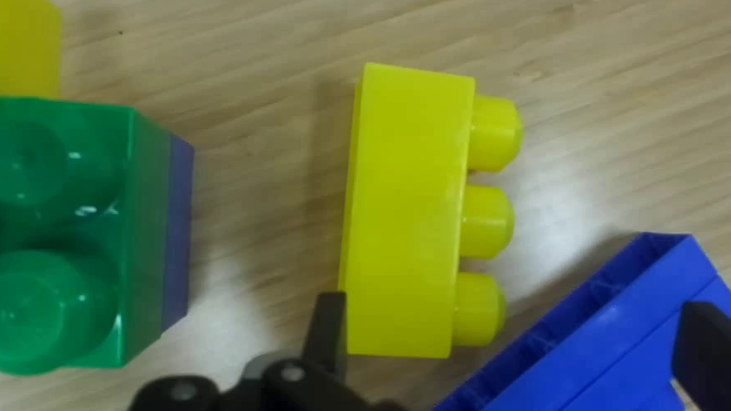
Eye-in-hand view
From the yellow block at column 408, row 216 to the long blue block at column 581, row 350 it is 7 cm.
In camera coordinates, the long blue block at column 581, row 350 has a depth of 19 cm.
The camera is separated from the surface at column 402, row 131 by 19 cm.
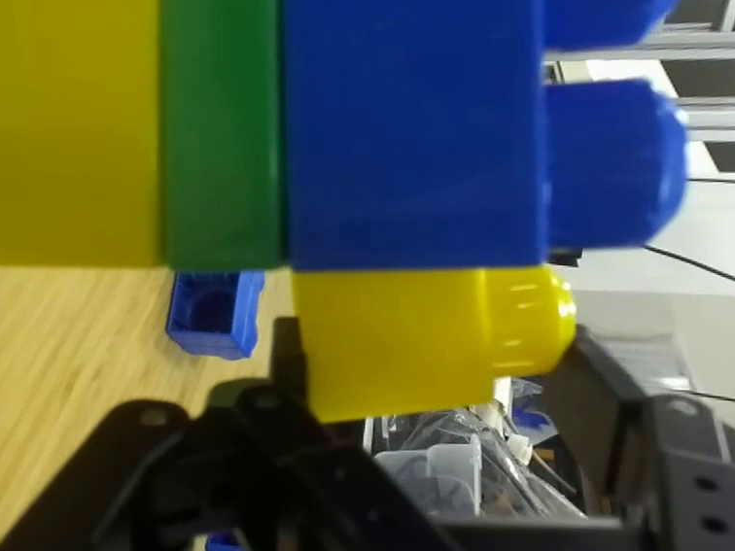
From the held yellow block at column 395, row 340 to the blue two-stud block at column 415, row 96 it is 5 cm.
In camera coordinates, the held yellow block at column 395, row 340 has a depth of 14 cm.
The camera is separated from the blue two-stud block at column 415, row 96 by 11 cm.
